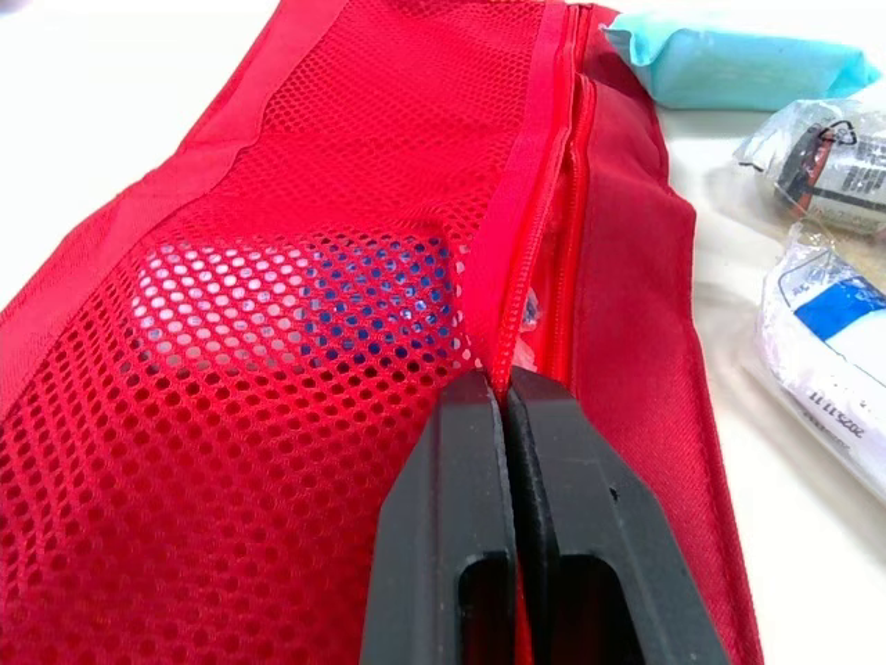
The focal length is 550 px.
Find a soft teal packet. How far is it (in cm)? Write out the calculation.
Position in the image: (699, 65)
Edge pixels: (620, 53), (855, 91)
Size in pixels = √((855 − 620)² + (91 − 53)²) = 238 px
Physical size ≈ 9.4 cm
Distance from the camera = focal length × physical size ÷ size in pixels = 550 × 9.4 ÷ 238 = 21.7 cm
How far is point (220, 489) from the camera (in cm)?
9.5
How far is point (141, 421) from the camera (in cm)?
10.0
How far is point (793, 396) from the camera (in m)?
0.125
